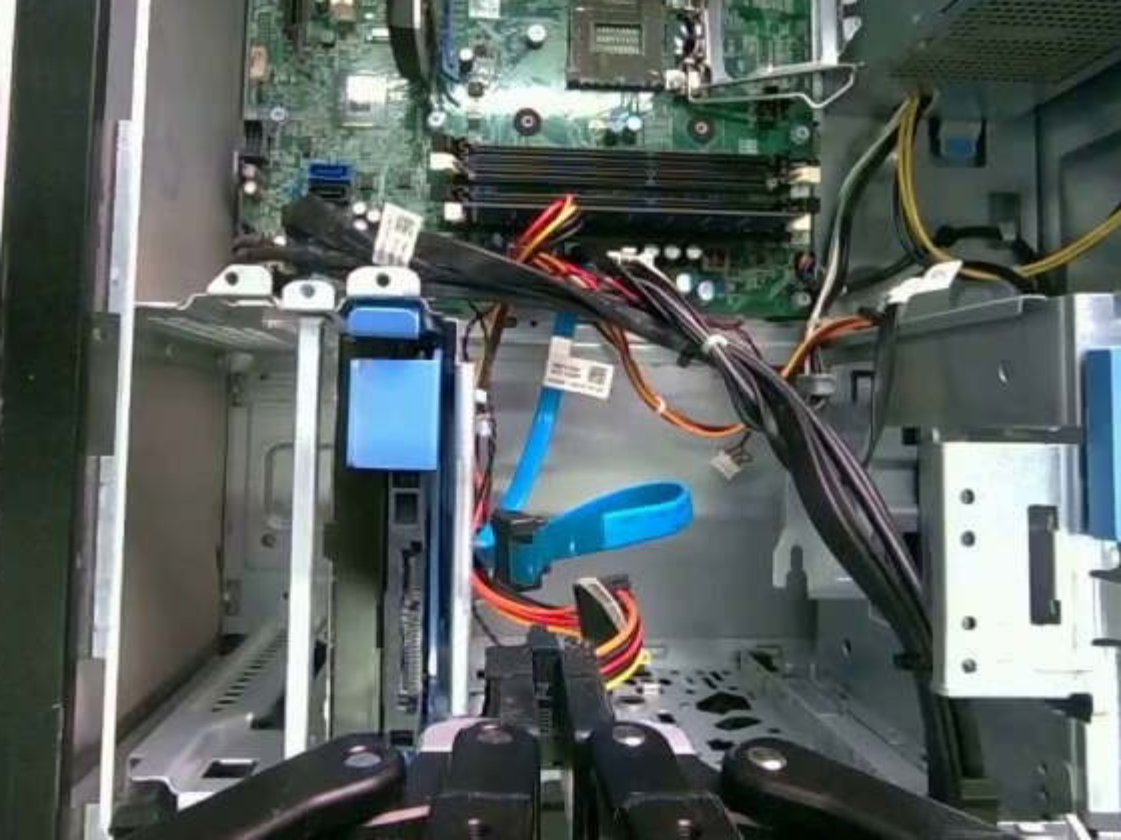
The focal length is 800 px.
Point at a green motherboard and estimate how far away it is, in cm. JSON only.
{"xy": [551, 35], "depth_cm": 34.0}
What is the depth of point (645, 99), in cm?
34.0
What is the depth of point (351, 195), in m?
0.33
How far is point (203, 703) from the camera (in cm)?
23.4
